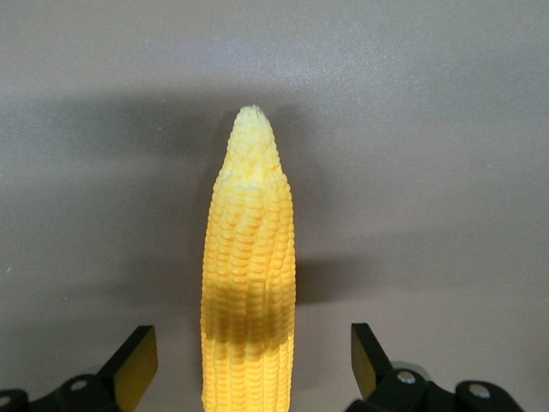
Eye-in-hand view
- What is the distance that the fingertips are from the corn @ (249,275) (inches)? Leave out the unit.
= 1.4
